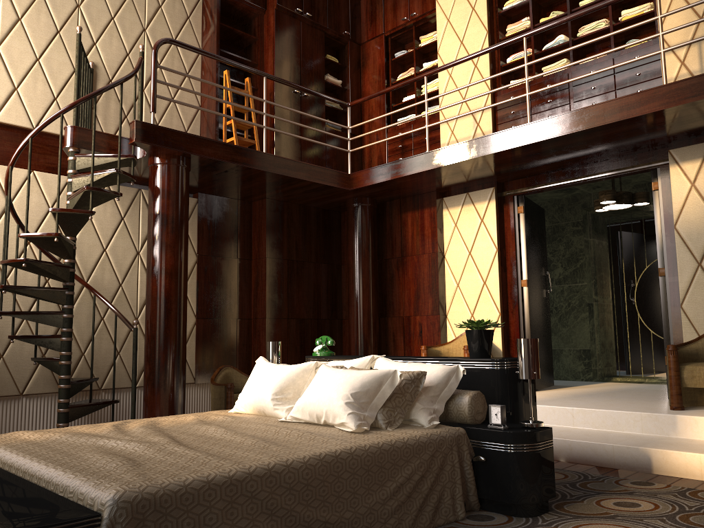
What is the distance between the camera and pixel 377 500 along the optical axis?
7.40ft

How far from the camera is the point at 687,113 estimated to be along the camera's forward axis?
157 inches

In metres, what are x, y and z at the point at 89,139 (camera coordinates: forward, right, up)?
(4.59, -1.97, 0.93)

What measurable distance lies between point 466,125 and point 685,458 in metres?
3.63

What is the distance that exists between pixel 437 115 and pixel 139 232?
124 inches

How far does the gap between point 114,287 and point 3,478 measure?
3.39 meters

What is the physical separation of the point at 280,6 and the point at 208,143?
2283mm

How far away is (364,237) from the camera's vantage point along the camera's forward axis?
20.4 ft

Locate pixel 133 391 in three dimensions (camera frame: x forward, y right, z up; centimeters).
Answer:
(453, -162, -95)

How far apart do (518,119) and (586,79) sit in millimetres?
672

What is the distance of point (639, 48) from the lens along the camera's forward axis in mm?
4871

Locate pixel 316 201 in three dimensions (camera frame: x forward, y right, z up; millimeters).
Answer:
(6373, -370, 658)

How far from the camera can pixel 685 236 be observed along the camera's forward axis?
14.6 feet

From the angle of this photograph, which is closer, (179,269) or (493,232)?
(179,269)

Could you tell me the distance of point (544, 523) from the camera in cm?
250

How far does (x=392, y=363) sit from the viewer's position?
3140 mm

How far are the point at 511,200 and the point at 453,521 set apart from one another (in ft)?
12.1

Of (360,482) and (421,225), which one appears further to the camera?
(421,225)

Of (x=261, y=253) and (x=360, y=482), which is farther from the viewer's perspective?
(x=261, y=253)

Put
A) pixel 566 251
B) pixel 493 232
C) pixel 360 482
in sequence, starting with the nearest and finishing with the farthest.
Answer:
pixel 360 482 < pixel 493 232 < pixel 566 251

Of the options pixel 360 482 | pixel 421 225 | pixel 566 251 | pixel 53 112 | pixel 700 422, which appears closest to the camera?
pixel 360 482

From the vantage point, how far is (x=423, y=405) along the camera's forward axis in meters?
2.79

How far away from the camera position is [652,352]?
20.9ft
